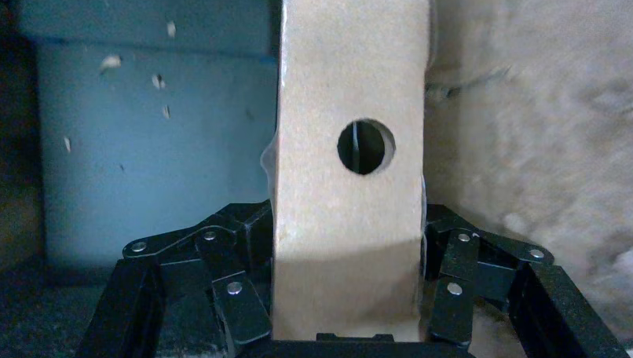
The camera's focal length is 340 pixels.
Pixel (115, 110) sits 23 centimetres from the camera.
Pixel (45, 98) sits 23 centimetres from the camera.
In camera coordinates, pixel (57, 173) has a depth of 24 centimetres.
